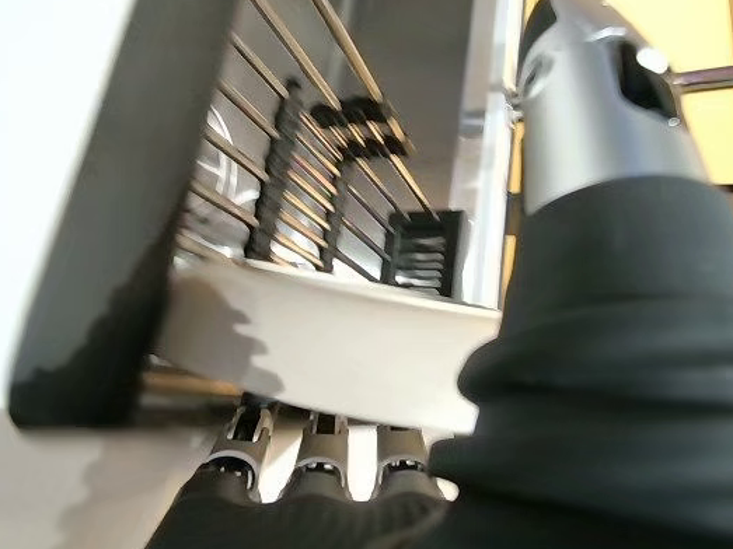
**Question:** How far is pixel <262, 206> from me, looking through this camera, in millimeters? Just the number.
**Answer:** 269

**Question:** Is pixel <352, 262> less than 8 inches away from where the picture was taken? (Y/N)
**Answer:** N

